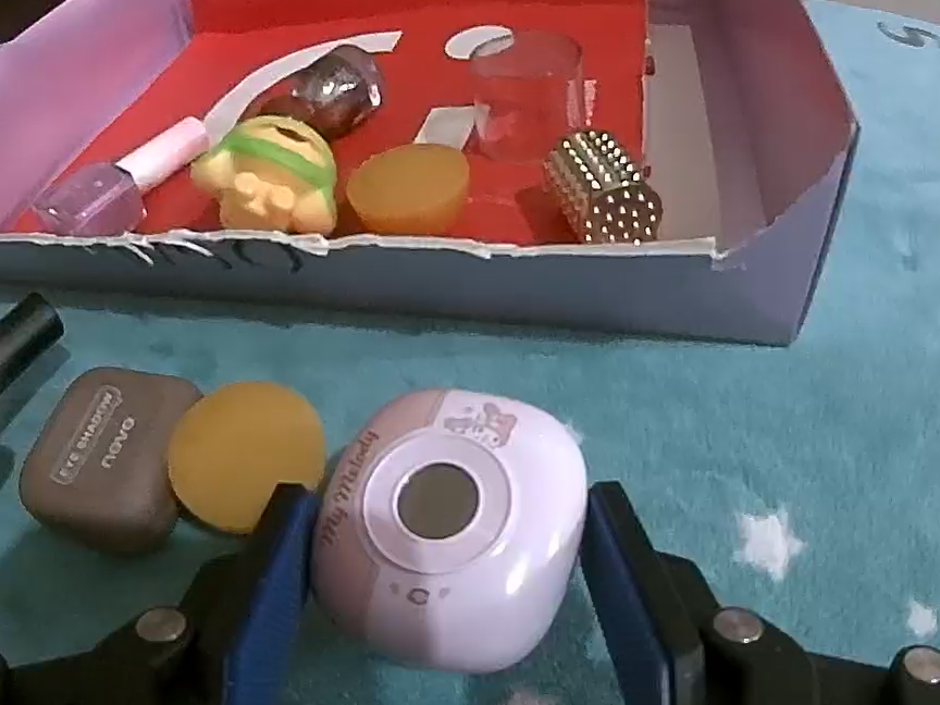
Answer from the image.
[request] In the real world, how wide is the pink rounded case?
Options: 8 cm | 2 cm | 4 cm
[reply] 4 cm
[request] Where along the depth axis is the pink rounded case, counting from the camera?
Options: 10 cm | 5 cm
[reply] 10 cm
